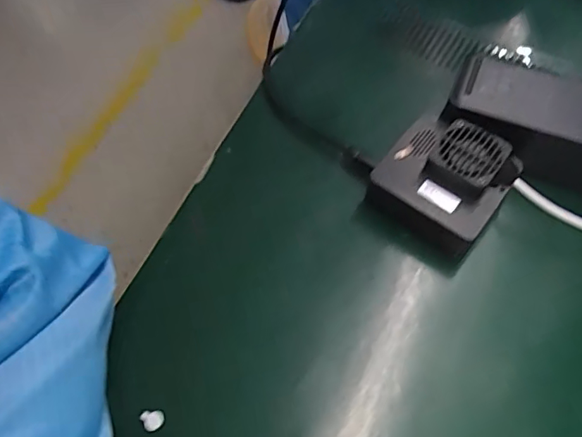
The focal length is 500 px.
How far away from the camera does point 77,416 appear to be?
9.65 inches

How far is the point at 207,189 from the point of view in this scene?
354mm

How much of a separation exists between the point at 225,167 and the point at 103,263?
0.115 m

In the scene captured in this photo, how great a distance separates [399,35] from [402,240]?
25.2 centimetres

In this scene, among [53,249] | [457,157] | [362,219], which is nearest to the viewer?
[53,249]

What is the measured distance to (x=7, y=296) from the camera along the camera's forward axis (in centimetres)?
23.8

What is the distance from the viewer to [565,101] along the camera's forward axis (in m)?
0.334

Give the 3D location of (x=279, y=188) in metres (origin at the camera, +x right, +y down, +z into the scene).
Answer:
(-0.009, -0.022, 0.363)

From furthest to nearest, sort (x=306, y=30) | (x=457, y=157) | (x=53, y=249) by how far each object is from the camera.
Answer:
(x=306, y=30), (x=457, y=157), (x=53, y=249)

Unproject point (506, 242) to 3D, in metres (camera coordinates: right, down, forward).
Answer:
(0.142, 0.016, 0.329)

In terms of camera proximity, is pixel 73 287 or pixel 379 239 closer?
pixel 73 287

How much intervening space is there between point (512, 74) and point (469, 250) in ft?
0.410

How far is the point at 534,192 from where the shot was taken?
0.322 meters

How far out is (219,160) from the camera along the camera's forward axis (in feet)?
1.197

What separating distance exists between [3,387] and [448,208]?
0.853 feet

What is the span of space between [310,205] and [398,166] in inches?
2.78

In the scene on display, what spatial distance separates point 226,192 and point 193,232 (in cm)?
3.7

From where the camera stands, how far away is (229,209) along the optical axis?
0.346 metres

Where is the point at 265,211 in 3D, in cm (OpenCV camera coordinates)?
(-1.8, -0.5, 35.4)

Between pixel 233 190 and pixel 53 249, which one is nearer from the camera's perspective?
pixel 53 249

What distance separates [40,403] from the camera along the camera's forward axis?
23.7cm

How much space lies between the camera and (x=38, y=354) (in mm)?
244
